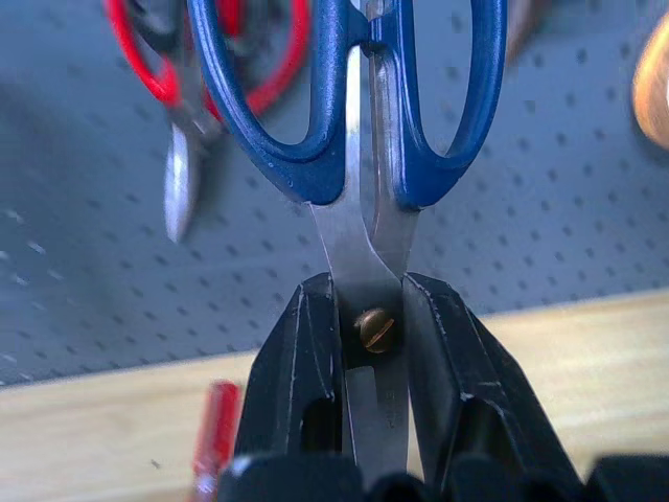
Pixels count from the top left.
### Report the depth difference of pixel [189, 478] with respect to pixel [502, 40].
6.2 inches

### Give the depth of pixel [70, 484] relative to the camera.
10.4 inches

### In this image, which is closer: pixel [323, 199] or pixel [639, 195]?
pixel [323, 199]

